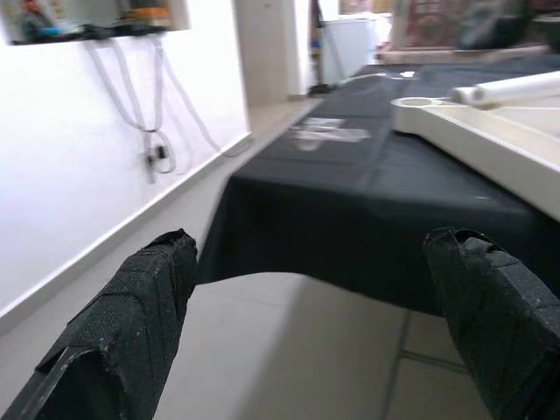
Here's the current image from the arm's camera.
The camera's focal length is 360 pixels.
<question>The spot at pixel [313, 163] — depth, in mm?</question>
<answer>403 mm</answer>
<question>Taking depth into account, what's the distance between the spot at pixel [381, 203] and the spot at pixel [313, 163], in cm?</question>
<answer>11.0 cm</answer>
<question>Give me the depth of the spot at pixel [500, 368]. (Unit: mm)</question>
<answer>72 mm</answer>
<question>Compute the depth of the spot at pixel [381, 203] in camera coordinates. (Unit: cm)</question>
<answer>31.8 cm</answer>
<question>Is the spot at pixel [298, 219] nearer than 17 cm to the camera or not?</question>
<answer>nope</answer>
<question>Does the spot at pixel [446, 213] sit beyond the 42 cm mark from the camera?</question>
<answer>nope</answer>
